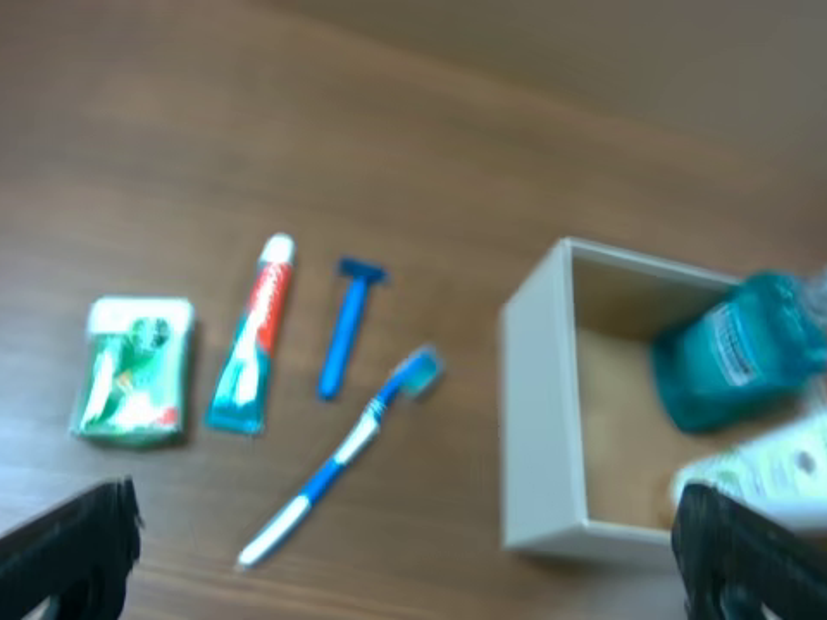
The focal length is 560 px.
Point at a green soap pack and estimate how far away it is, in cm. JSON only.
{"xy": [130, 405], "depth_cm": 32.8}
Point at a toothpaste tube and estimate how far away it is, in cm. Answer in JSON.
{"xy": [233, 414], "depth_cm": 35.8}
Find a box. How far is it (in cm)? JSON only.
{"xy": [559, 479], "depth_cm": 31.2}
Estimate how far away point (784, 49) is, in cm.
54.7
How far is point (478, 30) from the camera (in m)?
0.569
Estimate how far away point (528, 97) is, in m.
0.611
